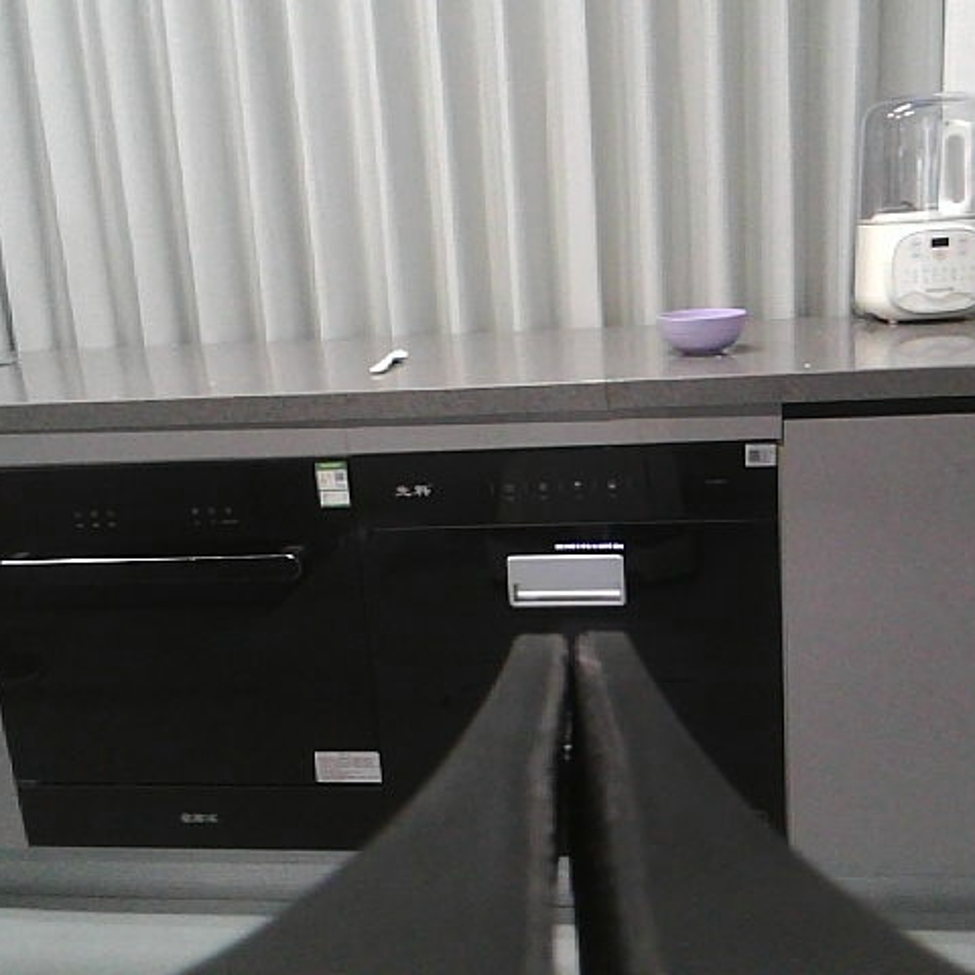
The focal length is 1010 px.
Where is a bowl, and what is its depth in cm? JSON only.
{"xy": [693, 330], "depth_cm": 144.5}
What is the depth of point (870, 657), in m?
1.379
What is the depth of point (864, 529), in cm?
133.2
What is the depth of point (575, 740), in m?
0.099
